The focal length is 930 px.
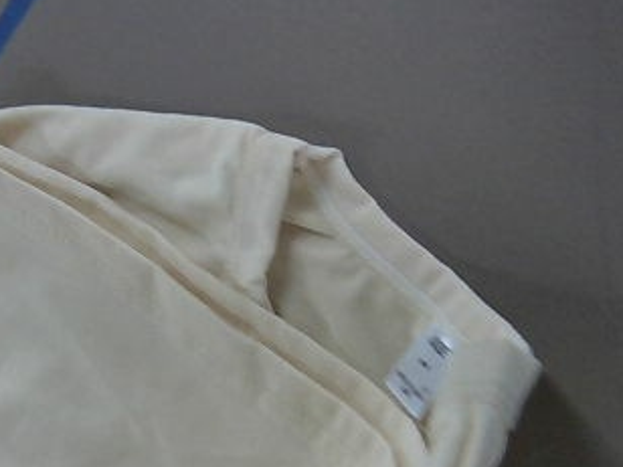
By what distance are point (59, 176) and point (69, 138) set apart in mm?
17

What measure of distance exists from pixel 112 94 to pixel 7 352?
0.10m

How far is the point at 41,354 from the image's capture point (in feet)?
1.01

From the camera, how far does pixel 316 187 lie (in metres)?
0.30

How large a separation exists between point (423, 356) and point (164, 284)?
0.09m

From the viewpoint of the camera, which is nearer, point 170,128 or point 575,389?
point 575,389

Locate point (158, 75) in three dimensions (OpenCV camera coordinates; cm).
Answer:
(-5.5, -5.7, 34.1)

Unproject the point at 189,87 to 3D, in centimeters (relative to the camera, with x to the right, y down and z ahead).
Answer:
(-4.4, -5.2, 33.7)

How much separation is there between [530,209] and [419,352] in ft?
0.20

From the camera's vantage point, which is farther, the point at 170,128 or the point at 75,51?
the point at 75,51

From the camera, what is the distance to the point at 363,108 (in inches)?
12.54

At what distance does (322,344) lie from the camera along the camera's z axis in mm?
294

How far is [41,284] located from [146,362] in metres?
0.05

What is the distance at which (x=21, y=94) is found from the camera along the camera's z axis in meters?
0.36

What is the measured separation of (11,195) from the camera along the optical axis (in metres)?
0.31

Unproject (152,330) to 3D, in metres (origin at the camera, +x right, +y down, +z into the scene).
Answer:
(-0.051, 0.031, 0.298)

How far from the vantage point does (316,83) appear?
0.32 m

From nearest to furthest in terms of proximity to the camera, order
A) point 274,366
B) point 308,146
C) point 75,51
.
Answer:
point 274,366
point 308,146
point 75,51

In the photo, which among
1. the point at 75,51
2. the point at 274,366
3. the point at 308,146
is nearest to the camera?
the point at 274,366

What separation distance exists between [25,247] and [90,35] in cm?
8.9

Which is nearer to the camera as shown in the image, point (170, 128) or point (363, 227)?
point (363, 227)

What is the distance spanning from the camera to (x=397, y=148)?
1.032ft

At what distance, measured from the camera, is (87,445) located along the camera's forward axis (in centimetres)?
30.3
